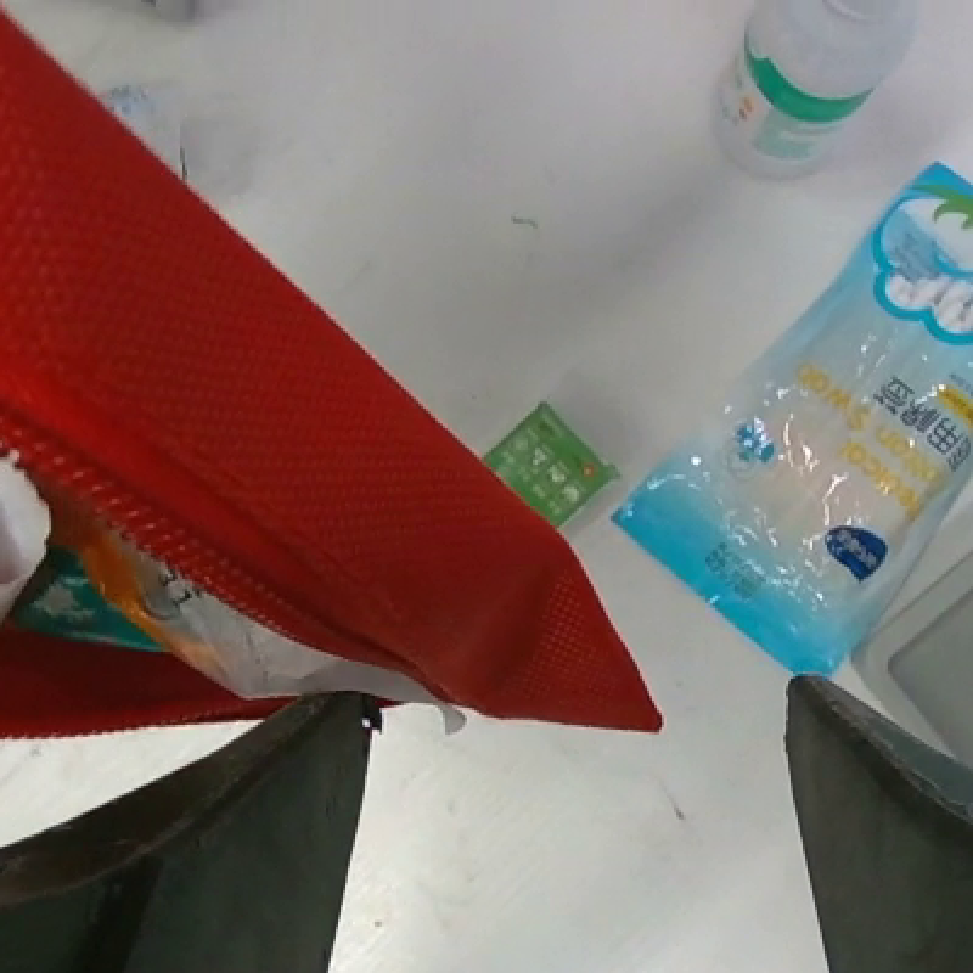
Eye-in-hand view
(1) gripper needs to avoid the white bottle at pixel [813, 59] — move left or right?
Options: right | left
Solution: left
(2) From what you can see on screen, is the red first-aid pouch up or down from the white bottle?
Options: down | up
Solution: down
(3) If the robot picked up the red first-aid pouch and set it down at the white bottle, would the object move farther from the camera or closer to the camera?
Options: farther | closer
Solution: farther
